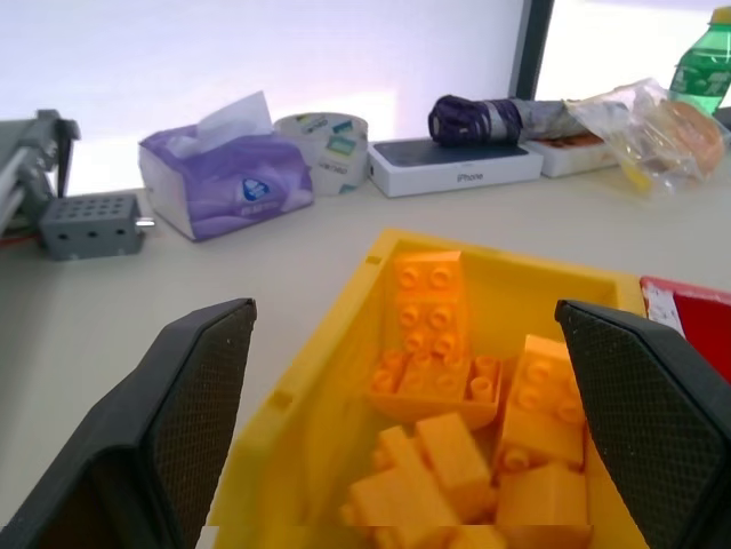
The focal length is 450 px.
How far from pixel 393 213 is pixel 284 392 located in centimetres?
30.4

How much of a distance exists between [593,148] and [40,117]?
574mm

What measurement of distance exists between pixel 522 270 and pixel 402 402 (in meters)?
0.082

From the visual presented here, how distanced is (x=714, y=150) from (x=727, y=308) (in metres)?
0.382

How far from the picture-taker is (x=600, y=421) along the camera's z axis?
0.083 meters

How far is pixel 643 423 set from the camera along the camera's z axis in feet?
0.235

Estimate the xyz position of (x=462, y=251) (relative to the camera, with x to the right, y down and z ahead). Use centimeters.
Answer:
(4.6, -1.2, 21.4)

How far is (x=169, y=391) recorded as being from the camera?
0.063 metres

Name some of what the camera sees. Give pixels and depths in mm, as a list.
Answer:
- small yellow-orange stepped plastic block [433,344]: 215 mm

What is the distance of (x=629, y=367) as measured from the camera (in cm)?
7.6

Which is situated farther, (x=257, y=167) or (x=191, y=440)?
(x=257, y=167)

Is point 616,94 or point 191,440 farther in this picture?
point 616,94

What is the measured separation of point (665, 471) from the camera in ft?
0.217

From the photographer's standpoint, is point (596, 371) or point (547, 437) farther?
point (547, 437)

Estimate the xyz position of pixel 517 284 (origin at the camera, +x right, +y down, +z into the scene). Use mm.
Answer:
(71, 4, 208)

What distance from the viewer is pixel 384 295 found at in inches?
8.16

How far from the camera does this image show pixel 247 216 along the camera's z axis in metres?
0.381

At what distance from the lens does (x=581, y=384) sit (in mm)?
92
